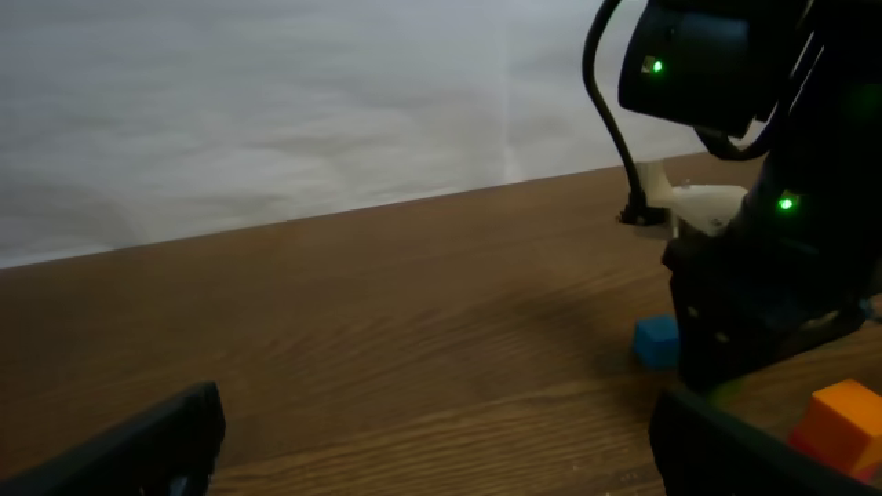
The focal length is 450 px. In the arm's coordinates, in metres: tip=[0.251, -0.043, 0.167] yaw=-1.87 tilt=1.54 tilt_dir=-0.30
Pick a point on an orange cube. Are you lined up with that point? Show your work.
Orange cube: pixel (842, 422)
Spot straight below the gripper: below the image
Gap right in the image ≈ 0.190 m
Gap up in the image ≈ 0.099 m
Image right, in the arm's axes = (cos(yaw), sin(yaw)) = (cos(-1.87), sin(-1.87)) = (-0.295, -0.956)
Image up, in the arm's axes = (-sin(yaw), cos(yaw)) = (0.956, -0.295)
Move = gap right · image right + gap up · image up = 0.190 · (-0.295, -0.956) + 0.099 · (0.956, -0.295) = (0.039, -0.211) m
Goal = tip + move = (0.251, -0.043) + (0.039, -0.211) = (0.290, -0.254) m
Length of the move = √(0.039² + (-0.211)²) = 0.215 m
Lined up (within 0.02 m)? 0.215 ≥ 0.02, so no
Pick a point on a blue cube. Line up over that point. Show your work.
Blue cube: pixel (656, 342)
Spot straight below the gripper: below the image
Gap right in the image ≈ 0.140 m
Gap up in the image ≈ 0.195 m
Image right, in the arm's axes = (cos(yaw), sin(yaw)) = (cos(-1.87), sin(-1.87)) = (-0.295, -0.956)
Image up, in the arm's axes = (-sin(yaw), cos(yaw)) = (0.956, -0.295)
Move = gap right · image right + gap up · image up = 0.140 · (-0.295, -0.956) + 0.195 · (0.956, -0.295) = (0.145, -0.191) m
Goal = tip + move = (0.251, -0.043) + (0.145, -0.191) = (0.396, -0.234) m
Length of the move = √(0.145² + (-0.191)²) = 0.240 m
Lined up to begin with (within 0.02 m)? 0.240 ≥ 0.02, so no
